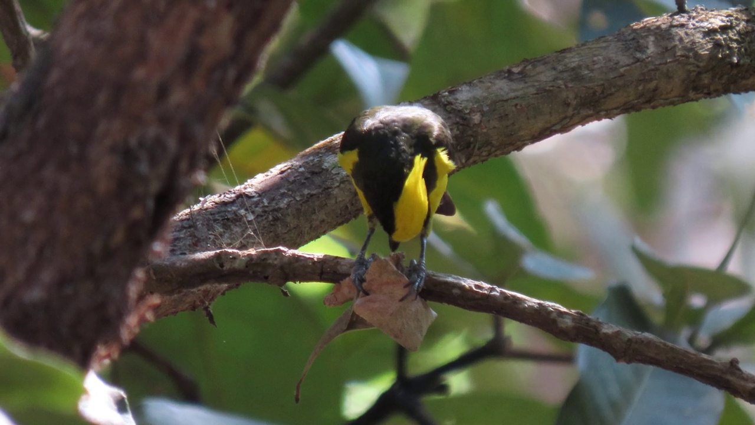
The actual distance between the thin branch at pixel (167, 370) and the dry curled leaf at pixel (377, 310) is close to 22.8 centimetres.
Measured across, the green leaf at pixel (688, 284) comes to 3.9 centimetres.
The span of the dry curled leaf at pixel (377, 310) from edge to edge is 3.8 centimetres.
